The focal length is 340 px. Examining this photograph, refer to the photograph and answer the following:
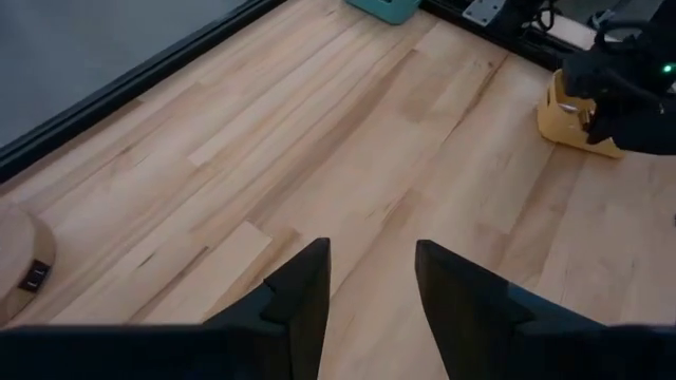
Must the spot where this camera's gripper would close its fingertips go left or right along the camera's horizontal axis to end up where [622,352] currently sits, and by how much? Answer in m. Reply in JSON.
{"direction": "right", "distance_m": 0.021}

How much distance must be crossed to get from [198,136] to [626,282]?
574mm

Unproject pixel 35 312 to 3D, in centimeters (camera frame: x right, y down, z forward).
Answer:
(-30.0, 11.7, 33.2)

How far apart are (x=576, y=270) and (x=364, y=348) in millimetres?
279

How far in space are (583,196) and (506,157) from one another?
0.378 feet

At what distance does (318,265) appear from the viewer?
0.083m

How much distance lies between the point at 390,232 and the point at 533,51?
17.75 inches

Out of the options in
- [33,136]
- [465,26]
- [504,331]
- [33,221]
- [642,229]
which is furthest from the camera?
[465,26]

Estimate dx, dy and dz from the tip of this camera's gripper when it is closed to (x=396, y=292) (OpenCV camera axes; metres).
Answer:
(0.052, 0.091, 0.270)

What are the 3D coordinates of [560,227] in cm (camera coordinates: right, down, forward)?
(28.7, 4.4, 44.3)

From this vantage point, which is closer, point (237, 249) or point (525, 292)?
point (525, 292)

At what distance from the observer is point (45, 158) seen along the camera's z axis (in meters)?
0.417

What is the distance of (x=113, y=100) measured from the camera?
459mm

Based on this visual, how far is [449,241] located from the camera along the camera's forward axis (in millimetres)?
417

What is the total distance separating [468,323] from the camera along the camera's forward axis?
0.234 ft

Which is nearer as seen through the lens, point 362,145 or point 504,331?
point 504,331

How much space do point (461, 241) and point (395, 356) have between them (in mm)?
159

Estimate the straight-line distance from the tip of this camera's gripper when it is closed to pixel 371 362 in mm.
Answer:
277

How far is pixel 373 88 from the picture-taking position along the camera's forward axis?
0.536 meters

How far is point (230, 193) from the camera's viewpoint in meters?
0.420

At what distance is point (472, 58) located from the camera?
0.596 meters

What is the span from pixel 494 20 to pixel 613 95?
0.301 meters

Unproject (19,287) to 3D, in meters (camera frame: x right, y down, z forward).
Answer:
(-0.303, 0.089, 0.320)

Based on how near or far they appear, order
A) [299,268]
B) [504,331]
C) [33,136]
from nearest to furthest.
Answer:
[504,331] → [299,268] → [33,136]

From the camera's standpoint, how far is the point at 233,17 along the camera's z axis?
567mm

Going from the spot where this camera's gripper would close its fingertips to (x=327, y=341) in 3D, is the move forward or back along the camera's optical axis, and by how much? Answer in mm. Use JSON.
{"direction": "forward", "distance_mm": 238}

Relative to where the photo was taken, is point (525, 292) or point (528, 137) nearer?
point (525, 292)
